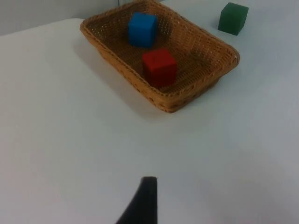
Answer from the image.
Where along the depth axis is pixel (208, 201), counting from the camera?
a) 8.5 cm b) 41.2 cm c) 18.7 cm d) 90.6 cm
b) 41.2 cm
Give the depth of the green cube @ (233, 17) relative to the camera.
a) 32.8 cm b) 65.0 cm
b) 65.0 cm
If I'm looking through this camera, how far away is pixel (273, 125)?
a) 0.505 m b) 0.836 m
a) 0.505 m
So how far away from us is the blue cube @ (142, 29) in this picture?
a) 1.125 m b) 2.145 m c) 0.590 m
c) 0.590 m
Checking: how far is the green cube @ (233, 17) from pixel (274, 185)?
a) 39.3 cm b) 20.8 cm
a) 39.3 cm
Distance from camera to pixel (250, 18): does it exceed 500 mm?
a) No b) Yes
b) Yes
